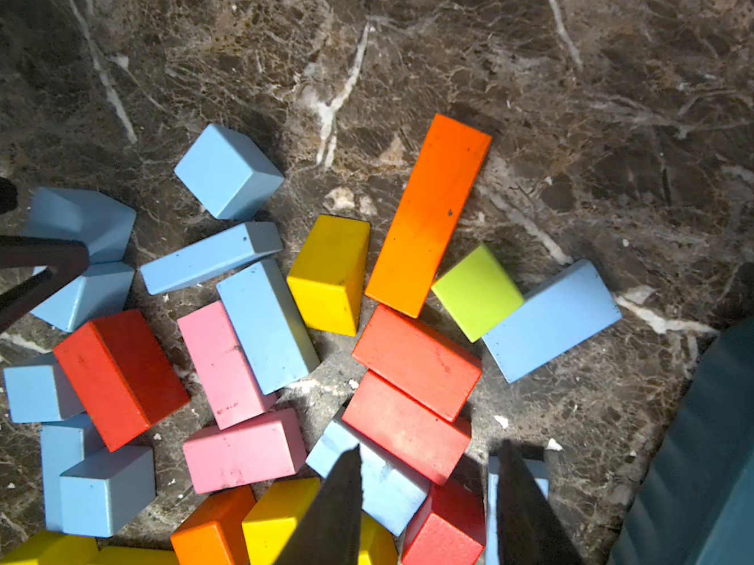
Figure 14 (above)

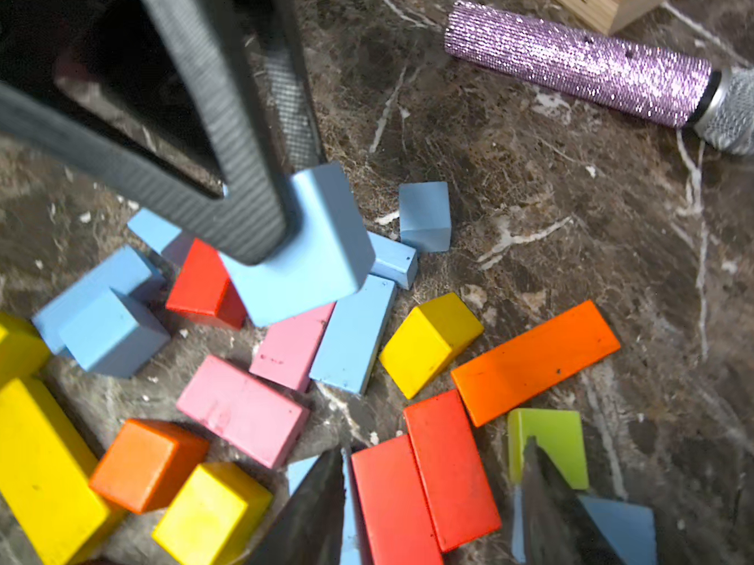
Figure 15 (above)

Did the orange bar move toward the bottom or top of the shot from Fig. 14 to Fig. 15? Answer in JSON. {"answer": "bottom"}
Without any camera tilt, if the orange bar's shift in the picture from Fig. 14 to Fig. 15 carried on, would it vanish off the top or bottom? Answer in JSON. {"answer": "bottom"}
